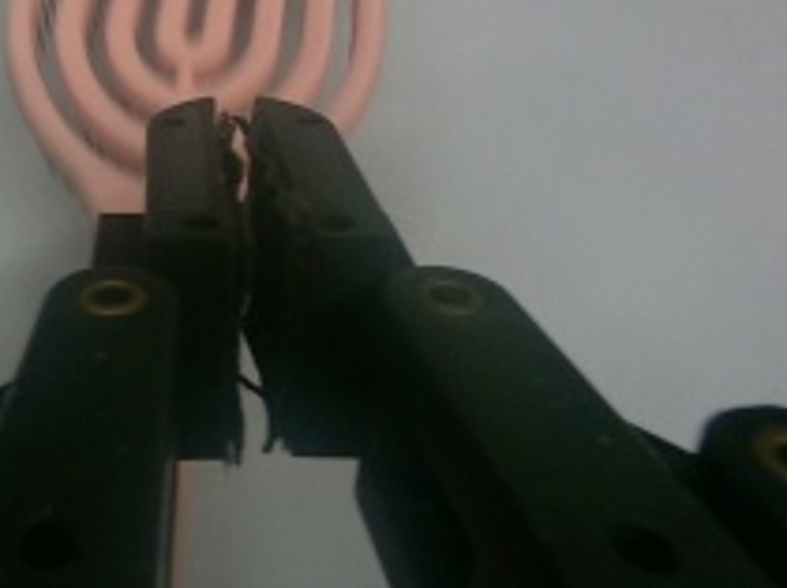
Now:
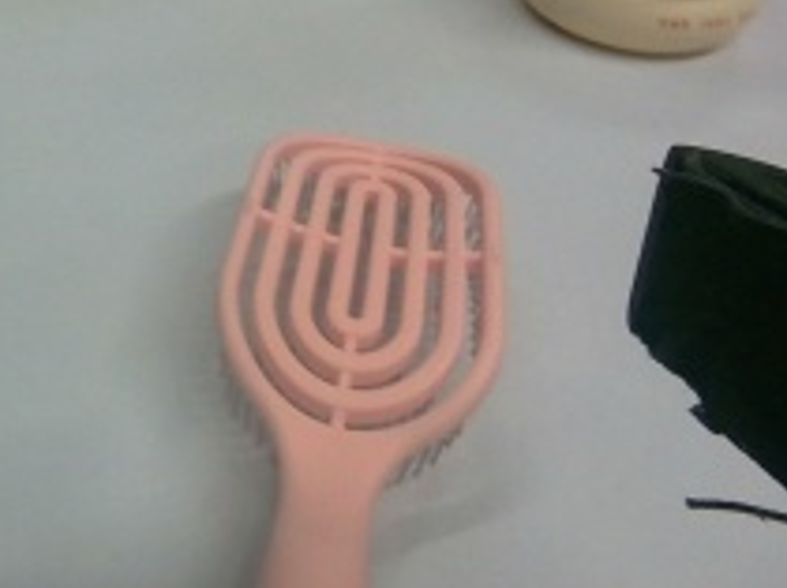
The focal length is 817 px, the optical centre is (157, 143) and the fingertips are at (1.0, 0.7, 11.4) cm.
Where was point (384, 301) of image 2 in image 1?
[231, 11]
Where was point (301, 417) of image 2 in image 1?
[116, 169]
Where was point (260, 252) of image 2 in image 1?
out of view
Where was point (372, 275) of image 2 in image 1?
out of view
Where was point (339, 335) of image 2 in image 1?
[170, 60]
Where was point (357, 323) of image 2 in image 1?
[195, 43]
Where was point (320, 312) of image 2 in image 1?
[146, 35]
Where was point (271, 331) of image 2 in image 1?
[78, 67]
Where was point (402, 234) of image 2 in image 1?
out of view
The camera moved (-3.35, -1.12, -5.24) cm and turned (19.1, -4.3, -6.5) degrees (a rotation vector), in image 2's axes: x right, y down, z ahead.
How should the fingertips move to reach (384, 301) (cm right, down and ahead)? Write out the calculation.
In image 1: (231, 11)
Lens distortion: small
Corrected for the turn = (231, 11) rotated by (-19.1, 4.3, 6.5) degrees = (293, 299)
Disparity in x = 293 - 384 = -91 px
Pixels from centre = 293 - 157 = 136 px
Depth = (focal length · move right - pixels from centre · move ahead) / disparity = (817 · (-3.35) - 136 · (-5.24)) / (-91) = (-2736.95 - (-712.64)) / (-91) = -2024.31 / (-91) = 22.2 cm
Right of the camera = (x - centre x) · depth / focal length = (384 - 157) · 22.2 / 817 = 6.2 cm
Down from the camera = (y - centre y) · depth / focal length = (301 - 143) · 22.2 / 817 = 4.3 cm
Offset = (right, down, depth) - fingertips = (6.2, 4.3, 22.2) - (1.0, 0.7, 11.4) = (5.2, 3.6, 10.8) cm
Between the fingers? no
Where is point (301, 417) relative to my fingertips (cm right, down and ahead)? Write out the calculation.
In image 1: (116, 169)
Lens distortion: small
Corrected for the turn = (116, 169) rotated by (-19.1, 4.3, 6.5) degrees = (158, 453)
Disparity in x = 158 - 301 = -143 px
Pixels from centre = 158 - 157 = 1 px
Depth = (focal length · move right - pixels from centre · move ahead) / disparity = (817 · (-3.35) - 1 · (-5.24)) / (-143) = (-2736.95 - (-5.24)) / (-143) = -2731.71 / (-143) = 19.1 cm
Right of the camera = (x - centre x) · depth / focal length = (301 - 157) · 19.1 / 817 = 3.4 cm
Down from the camera = (y - centre y) · depth / focal length = (417 - 143) · 19.1 / 817 = 6.4 cm
Offset = (right, down, depth) - fingertips = (3.4, 6.4, 19.1) - (1.0, 0.7, 11.4) = (2.4, 5.7, 7.7) cm
Between the fingers? no
